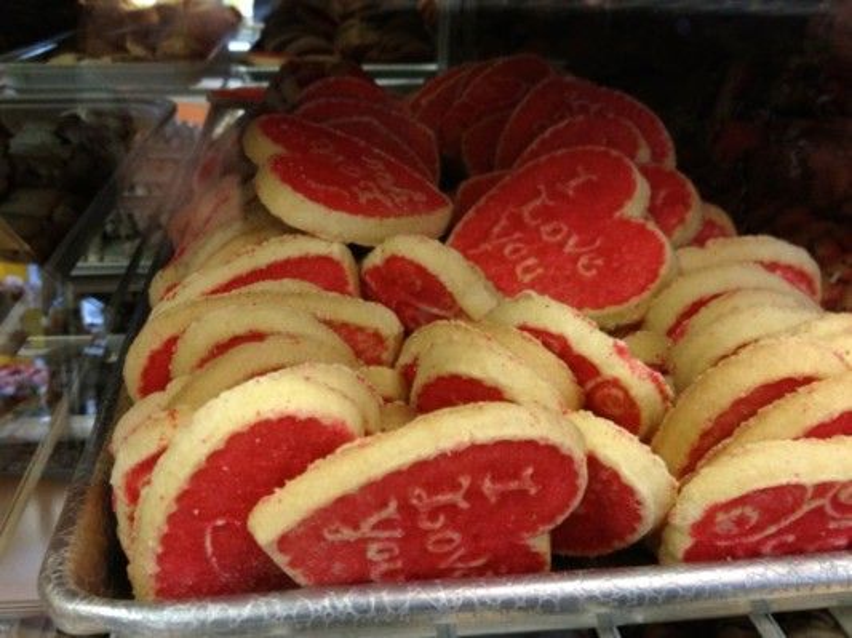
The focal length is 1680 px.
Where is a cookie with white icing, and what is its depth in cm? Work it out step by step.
Pixel: (429, 499)
Opposite edges: (259, 541), (582, 461)
Size in the image = √((582 − 259)² + (541 − 461)²) = 333 px
Real size ≈ 8.8 cm
Distance from the camera = focal length × real size ÷ size in the image = 1680 × 8.8 ÷ 333 = 44.4 cm
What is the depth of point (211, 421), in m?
0.448
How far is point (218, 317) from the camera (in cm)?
52.0
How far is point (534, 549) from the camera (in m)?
0.466
